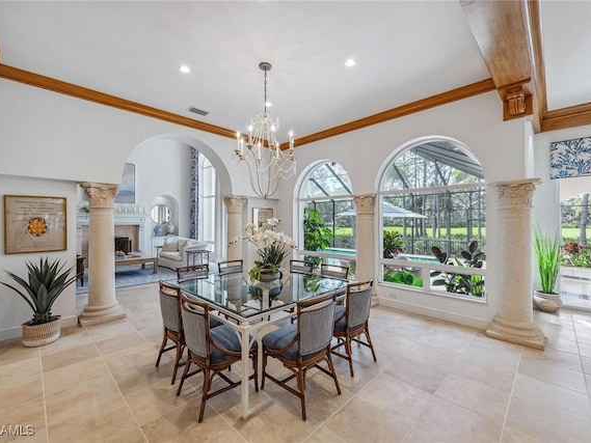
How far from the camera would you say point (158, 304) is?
475 cm

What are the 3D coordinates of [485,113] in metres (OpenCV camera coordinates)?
(2.51, -1.43, 3.48)

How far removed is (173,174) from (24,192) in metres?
7.37

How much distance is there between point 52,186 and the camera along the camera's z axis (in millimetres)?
3570

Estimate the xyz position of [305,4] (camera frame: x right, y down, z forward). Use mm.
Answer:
(85, -1792, 2170)

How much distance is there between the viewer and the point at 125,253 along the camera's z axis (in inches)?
309

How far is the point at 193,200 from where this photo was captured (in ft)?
35.0

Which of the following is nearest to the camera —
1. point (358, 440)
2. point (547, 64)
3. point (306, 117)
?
point (358, 440)

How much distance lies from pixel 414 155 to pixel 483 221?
1.46 meters

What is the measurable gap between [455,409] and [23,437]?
3181mm

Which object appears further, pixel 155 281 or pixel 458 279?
pixel 155 281

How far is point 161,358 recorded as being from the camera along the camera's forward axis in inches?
113

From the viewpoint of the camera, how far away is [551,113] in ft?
14.0

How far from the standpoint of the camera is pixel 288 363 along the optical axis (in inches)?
83.4

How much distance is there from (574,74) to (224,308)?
4832 mm

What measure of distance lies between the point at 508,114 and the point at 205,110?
14.1 ft

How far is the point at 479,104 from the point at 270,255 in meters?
3.41

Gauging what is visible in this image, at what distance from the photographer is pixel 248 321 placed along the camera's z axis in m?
2.07

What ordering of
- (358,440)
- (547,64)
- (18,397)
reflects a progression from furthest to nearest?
(547,64) > (18,397) > (358,440)

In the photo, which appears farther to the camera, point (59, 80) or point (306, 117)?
point (306, 117)

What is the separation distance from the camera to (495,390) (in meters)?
2.33

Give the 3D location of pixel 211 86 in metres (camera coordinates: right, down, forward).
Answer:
(-1.13, -1.81, 3.53)
